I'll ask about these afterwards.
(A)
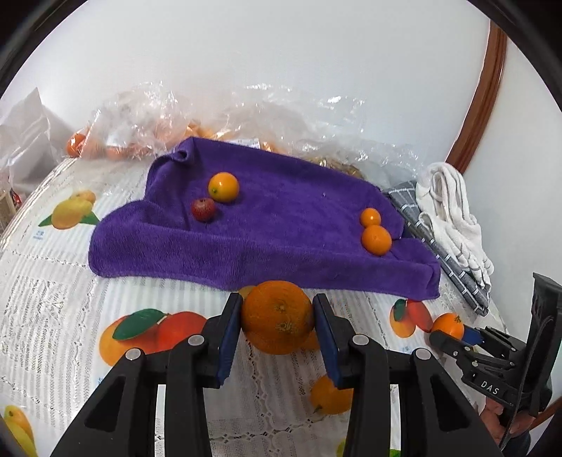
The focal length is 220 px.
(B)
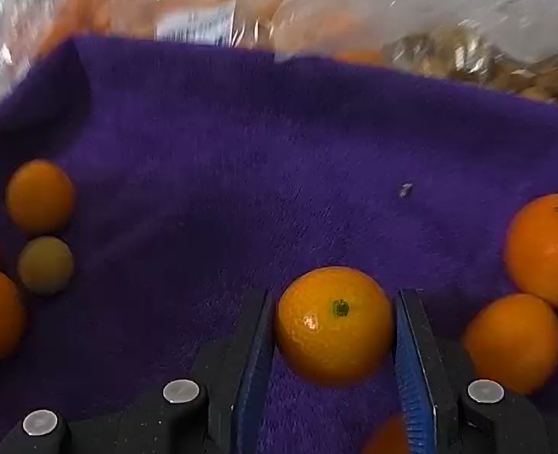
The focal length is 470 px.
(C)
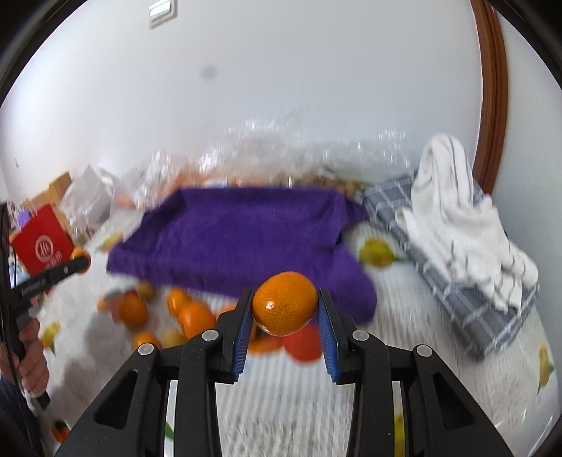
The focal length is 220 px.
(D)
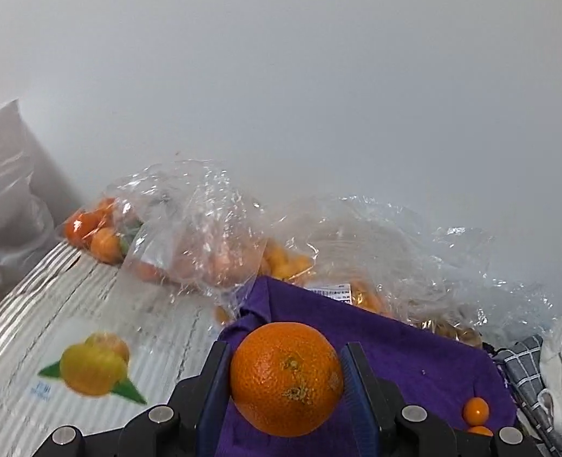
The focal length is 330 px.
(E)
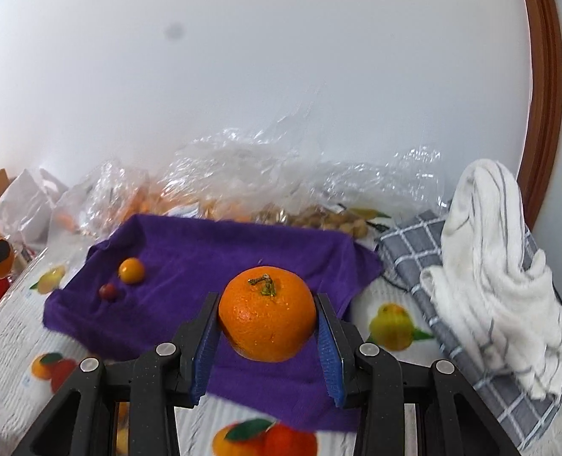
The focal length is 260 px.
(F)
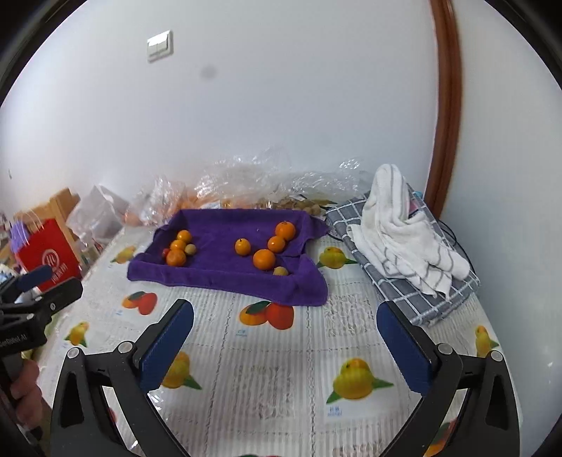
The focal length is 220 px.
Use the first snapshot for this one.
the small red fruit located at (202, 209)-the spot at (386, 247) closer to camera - the small red fruit located at (202, 209)
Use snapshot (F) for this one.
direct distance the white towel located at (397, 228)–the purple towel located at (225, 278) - 0.296 metres
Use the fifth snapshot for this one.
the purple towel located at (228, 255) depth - 0.342 metres
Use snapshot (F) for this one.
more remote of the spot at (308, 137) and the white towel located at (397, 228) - the spot at (308, 137)
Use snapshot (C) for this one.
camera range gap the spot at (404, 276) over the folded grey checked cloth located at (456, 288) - 0.061 metres
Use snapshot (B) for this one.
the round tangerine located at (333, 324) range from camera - 0.105 metres
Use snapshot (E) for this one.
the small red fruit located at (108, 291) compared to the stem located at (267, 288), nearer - the stem
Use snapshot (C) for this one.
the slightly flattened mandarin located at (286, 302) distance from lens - 0.100 metres
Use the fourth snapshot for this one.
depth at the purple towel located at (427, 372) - 0.341 metres
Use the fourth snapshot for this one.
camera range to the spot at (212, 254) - 0.330 metres
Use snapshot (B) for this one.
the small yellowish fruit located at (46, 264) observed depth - 0.179 metres
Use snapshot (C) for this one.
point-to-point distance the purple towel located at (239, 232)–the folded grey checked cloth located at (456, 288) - 0.310 metres
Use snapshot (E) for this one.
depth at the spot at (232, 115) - 0.394 metres
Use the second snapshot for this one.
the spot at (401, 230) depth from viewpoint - 0.183 metres
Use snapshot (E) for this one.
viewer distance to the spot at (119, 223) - 0.362 metres
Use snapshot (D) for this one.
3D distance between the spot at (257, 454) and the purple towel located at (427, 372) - 0.262 metres
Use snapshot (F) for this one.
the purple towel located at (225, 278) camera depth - 0.340 metres
